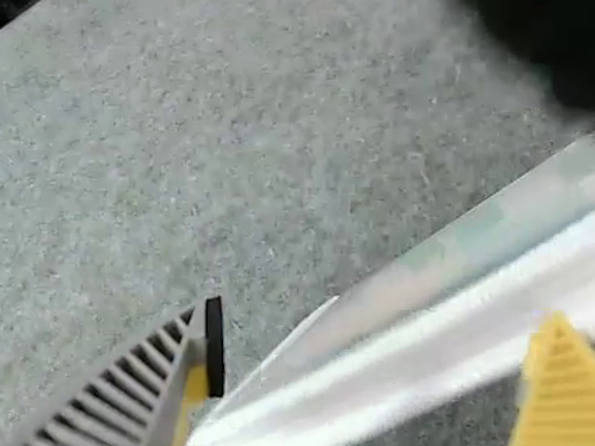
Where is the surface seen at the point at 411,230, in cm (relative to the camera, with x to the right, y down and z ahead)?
(5.9, 0.4, 33.7)

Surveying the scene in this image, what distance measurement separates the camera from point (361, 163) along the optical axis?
365mm

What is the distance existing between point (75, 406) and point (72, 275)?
0.918 ft

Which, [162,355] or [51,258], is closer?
[162,355]

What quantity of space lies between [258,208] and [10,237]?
0.157 metres

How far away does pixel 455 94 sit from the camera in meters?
0.378

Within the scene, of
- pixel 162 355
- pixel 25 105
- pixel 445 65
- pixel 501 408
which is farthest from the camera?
pixel 25 105

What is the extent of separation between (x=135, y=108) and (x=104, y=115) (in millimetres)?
22

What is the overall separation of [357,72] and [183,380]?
322 millimetres

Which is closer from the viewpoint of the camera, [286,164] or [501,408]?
[501,408]

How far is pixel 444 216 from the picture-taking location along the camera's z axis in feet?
1.110

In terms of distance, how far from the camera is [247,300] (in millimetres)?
331

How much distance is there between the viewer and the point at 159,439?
0.096 meters

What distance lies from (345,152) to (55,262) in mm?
182

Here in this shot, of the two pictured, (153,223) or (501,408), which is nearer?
(501,408)

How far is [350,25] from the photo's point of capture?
0.424 m

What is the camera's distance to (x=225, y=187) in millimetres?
373

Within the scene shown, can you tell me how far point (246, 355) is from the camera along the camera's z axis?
315 mm

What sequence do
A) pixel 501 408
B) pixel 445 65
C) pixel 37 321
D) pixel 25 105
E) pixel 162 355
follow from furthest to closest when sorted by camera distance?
pixel 25 105, pixel 445 65, pixel 37 321, pixel 501 408, pixel 162 355

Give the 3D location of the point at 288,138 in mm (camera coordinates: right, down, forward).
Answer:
(-6, -51, 384)

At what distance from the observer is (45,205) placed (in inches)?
15.35

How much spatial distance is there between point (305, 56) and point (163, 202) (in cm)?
13.5

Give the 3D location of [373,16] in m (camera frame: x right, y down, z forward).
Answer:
(0.050, -0.137, 0.425)
